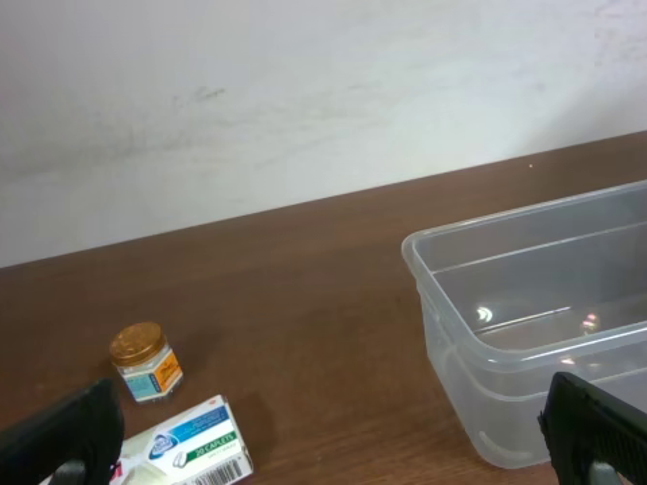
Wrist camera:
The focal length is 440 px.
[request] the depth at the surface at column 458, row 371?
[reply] Its depth is about 23.8 cm.
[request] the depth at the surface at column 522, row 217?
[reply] Its depth is about 30.3 cm.
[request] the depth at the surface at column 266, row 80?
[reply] Its depth is about 54.4 cm.
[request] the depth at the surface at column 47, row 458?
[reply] Its depth is about 7.3 cm.
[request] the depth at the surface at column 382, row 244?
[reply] Its depth is about 49.0 cm.
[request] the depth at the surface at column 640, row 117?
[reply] Its depth is about 65.2 cm.
